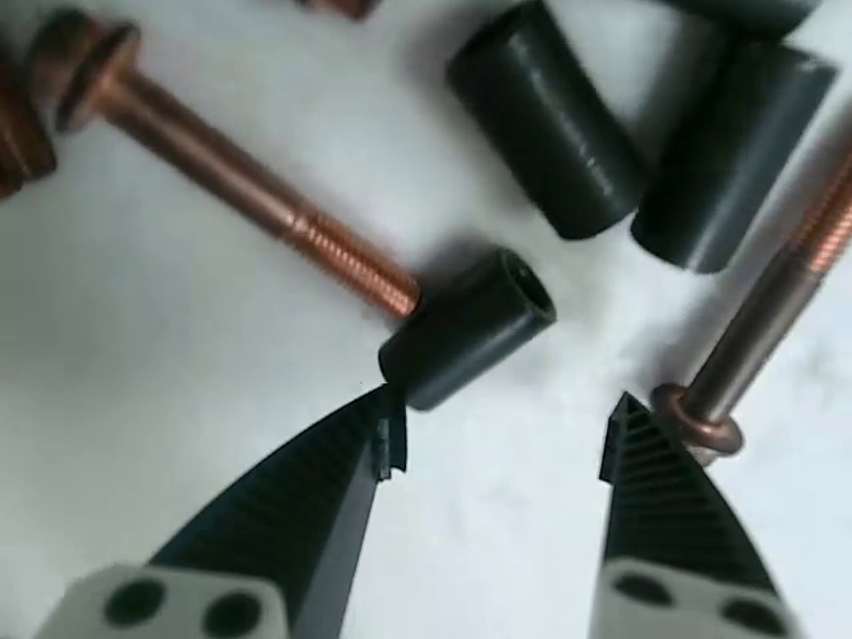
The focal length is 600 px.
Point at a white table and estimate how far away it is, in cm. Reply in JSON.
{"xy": [135, 374], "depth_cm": 13.8}
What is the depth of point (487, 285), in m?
0.109
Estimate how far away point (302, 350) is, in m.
0.131
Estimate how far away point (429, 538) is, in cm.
16.7
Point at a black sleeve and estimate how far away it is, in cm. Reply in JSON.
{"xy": [466, 329], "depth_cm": 11.2}
